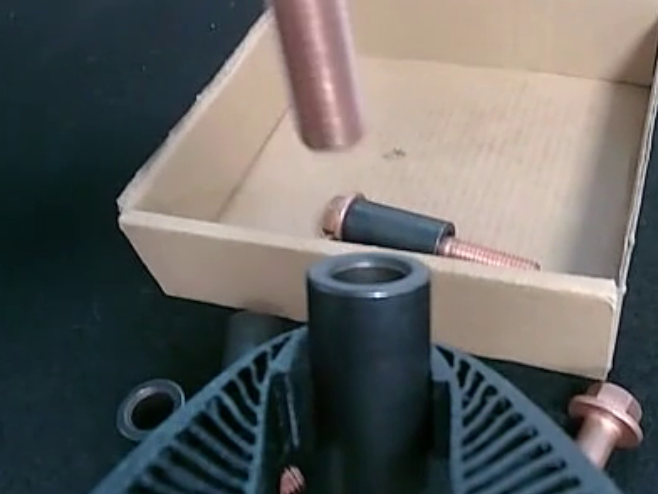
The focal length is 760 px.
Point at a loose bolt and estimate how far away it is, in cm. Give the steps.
Location: (606, 420)
Edges: (587, 392), (624, 448)
Size in pixels = √((624 - 587)² + (448 - 392)²) = 67 px
Actual size ≈ 1.8 cm
Distance = focal length × actual size / size in pixels = 760 × 1.8 / 67 = 20.4 cm
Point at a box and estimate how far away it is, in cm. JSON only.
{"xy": [514, 313], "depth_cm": 21.5}
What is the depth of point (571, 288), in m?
0.201
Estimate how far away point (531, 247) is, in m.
0.255
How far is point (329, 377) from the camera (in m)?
0.116
